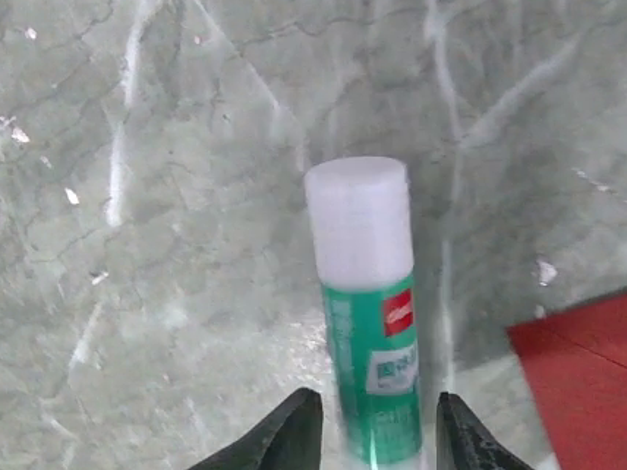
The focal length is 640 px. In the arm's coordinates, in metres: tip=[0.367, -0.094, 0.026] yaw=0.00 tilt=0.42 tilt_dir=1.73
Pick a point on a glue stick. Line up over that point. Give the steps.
Glue stick: at (369, 316)
Where the gripper would land: (379, 401)
Error right in the image ~ 0.000 m
Error up in the image ~ 0.029 m
Image right, in the arm's axes = (cos(yaw), sin(yaw)) = (cos(0.00), sin(0.00)) = (1.000, 0.000)
Image up, in the arm's axes = (-sin(yaw), cos(yaw)) = (0.000, 1.000)
Move = error right * image right + error up * image up = 0.000 * (1.000, 0.000) + 0.029 * (0.000, 1.000) = (0.000, 0.029) m
Target = tip + move = (0.367, -0.094) + (0.000, 0.029) = (0.367, -0.065) m
Distance to move = sqrt(0.000**2 + 0.029**2) = 0.029 m
Lined up already (within 0.02 m)? 0.029 >= 0.02, so no
